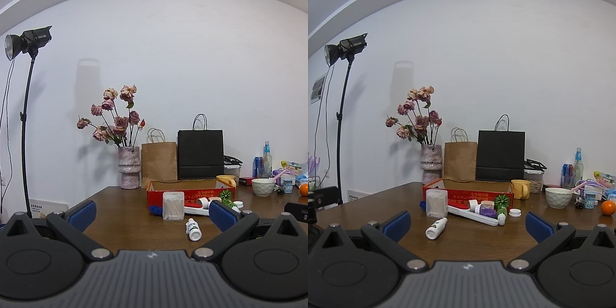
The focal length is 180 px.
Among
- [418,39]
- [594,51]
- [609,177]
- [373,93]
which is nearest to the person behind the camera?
[609,177]

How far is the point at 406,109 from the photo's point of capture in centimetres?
91.4

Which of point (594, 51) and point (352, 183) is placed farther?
point (352, 183)

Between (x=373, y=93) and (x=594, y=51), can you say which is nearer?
(x=594, y=51)

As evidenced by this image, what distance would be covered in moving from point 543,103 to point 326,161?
2.021 m

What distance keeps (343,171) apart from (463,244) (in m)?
1.512

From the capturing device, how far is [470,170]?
98.4 cm

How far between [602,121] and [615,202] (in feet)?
1.795

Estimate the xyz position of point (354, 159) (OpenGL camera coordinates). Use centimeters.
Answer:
(-93.1, -2.7, -133.4)

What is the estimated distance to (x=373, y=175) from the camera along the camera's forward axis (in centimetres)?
127.5

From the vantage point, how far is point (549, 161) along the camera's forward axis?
0.947m

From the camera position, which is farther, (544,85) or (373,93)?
(373,93)

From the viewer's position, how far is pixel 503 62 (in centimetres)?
101.3

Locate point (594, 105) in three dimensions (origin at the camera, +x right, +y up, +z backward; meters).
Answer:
(0.828, 0.333, -0.854)

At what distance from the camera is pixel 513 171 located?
2.920 ft

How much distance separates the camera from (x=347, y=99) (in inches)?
54.34

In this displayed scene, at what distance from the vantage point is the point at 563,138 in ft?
3.019

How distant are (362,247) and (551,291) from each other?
0.087 meters

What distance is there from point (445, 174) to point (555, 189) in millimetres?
628

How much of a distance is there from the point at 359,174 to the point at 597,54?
82.01 inches

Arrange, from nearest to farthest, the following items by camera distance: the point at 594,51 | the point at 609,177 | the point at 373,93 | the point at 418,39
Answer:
the point at 609,177 → the point at 594,51 → the point at 418,39 → the point at 373,93

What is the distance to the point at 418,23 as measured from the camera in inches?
46.69

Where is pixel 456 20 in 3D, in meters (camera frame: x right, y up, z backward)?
(-0.056, 1.054, -1.099)
